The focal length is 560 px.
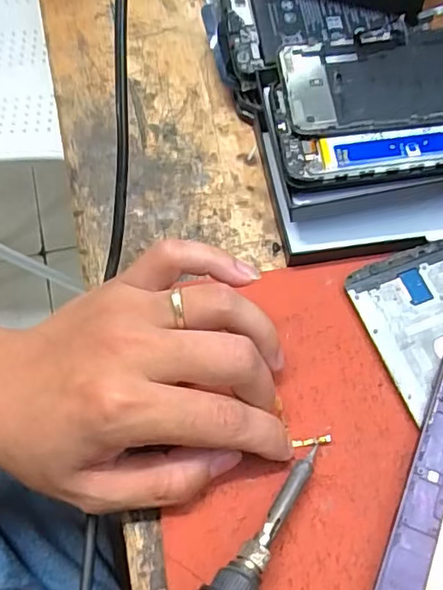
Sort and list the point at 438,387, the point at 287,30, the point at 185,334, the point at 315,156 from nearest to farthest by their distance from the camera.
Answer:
the point at 185,334, the point at 438,387, the point at 315,156, the point at 287,30

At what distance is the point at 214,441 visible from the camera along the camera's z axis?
0.228m

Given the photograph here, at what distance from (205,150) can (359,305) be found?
13.6 cm

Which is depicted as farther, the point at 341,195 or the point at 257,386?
the point at 341,195

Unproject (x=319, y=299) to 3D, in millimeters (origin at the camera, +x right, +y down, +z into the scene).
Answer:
(52, 3, 294)

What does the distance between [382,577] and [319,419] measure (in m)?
0.074

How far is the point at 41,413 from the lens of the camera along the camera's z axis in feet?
0.768

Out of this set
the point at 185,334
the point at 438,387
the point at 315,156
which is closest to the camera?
the point at 185,334

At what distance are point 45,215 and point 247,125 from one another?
35.49 inches

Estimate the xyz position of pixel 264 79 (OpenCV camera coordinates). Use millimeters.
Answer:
(26, -127, 336)

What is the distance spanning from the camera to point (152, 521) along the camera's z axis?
255 millimetres

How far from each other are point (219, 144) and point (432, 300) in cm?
15.8

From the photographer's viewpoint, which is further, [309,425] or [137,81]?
[137,81]

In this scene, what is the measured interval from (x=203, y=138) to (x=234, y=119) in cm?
2.4

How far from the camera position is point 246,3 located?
35.5cm

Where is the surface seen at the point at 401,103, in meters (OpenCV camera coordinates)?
(0.096, -0.102, 0.293)

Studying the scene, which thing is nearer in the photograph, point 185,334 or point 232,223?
point 185,334

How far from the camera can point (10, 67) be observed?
77.6 cm

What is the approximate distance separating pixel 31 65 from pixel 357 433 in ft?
2.287

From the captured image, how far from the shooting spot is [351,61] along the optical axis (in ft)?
1.032

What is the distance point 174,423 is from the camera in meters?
0.222

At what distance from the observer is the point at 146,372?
0.229m

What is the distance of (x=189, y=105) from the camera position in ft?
1.176
